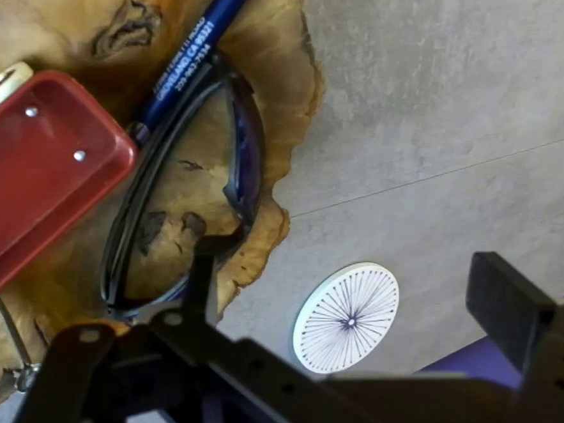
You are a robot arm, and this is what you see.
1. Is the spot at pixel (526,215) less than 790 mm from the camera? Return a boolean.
true
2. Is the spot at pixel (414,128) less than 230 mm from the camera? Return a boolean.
false
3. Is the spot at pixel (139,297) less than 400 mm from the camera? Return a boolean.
true
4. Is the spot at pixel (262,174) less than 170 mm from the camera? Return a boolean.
false
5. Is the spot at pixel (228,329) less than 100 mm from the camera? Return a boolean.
false
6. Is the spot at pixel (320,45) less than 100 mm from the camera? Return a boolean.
false
